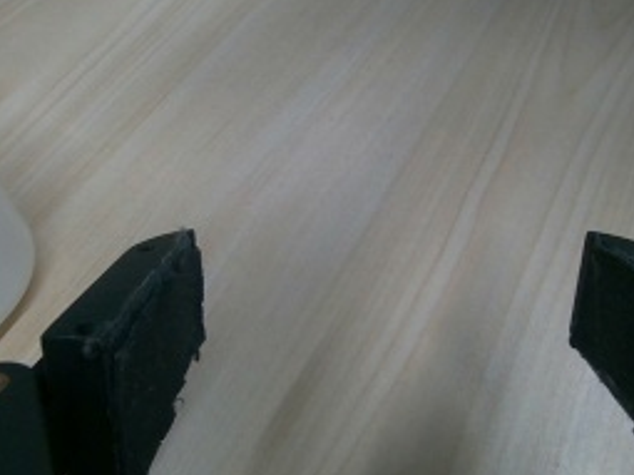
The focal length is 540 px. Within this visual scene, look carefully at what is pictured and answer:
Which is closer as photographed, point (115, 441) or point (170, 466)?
point (115, 441)

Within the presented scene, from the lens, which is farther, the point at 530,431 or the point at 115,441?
the point at 530,431

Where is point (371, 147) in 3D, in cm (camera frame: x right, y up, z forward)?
(1.8, 2.9, 17.4)

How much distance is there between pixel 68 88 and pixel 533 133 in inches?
6.27

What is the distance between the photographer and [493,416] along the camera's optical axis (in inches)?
5.22

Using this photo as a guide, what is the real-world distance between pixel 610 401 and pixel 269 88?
0.141 m

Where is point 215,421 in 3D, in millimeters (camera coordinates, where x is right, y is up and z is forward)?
(-25, -45, 134)

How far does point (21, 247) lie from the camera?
0.469 ft

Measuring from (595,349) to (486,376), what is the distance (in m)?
0.051

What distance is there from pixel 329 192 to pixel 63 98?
0.326 ft

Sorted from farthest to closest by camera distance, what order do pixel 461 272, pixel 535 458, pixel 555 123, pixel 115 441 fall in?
pixel 555 123 > pixel 461 272 > pixel 535 458 > pixel 115 441

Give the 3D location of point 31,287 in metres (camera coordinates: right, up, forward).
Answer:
(-0.079, -0.014, 0.154)

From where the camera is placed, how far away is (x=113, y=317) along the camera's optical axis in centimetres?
6.8

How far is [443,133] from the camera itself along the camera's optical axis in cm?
17.6

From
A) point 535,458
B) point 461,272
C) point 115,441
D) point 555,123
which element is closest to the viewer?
point 115,441

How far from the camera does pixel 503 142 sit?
173 mm

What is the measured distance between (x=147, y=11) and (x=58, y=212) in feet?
0.299

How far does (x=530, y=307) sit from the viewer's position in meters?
0.146

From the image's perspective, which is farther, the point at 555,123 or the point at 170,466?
the point at 555,123

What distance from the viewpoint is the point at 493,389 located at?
0.136 meters

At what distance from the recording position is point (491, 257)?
154 millimetres

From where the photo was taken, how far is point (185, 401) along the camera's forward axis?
137 mm

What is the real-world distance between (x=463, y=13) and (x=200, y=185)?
121mm
